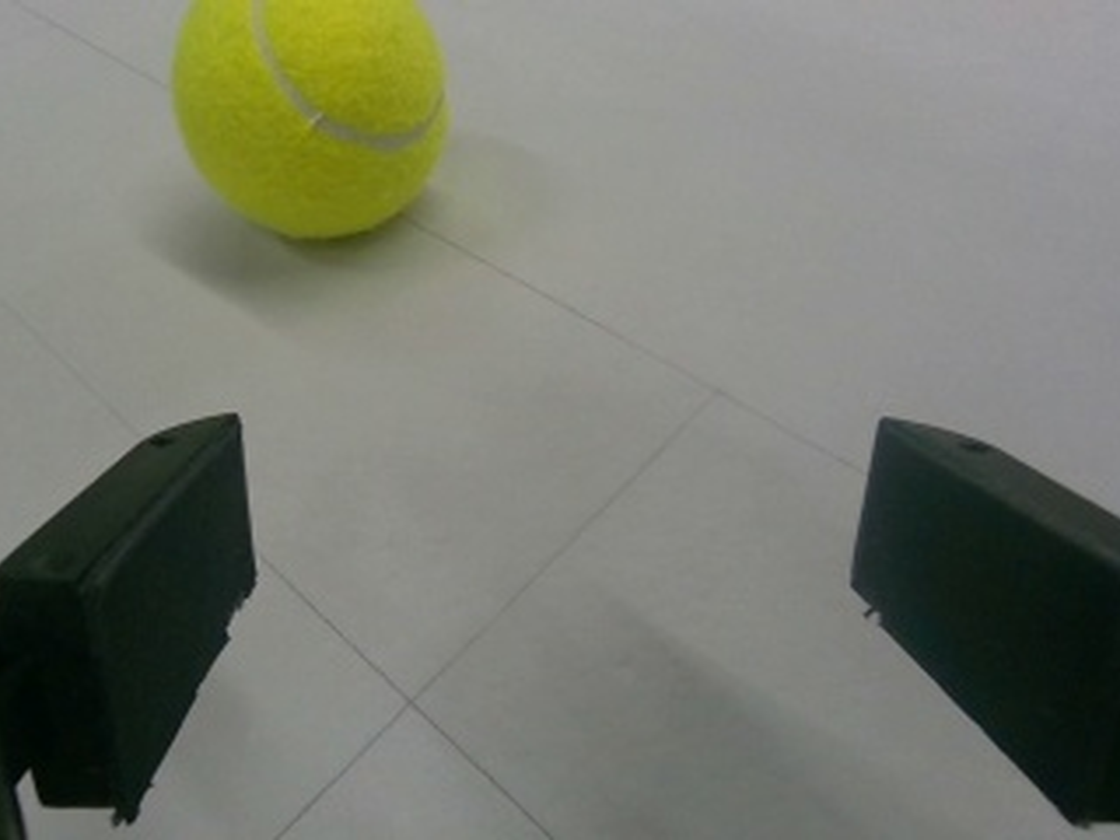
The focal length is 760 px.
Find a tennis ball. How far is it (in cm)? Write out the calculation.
Position in the image: (309, 103)
Opposite edges: (180, 119), (446, 119)
Size in pixels = 446 − 180 = 266 px
Physical size ≈ 6.1 cm
Distance from the camera = focal length × physical size / size in pixels = 760 × 6.1 / 266 = 17.4 cm
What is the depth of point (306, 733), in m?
0.12
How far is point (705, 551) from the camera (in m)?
0.14
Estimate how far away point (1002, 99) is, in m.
0.25
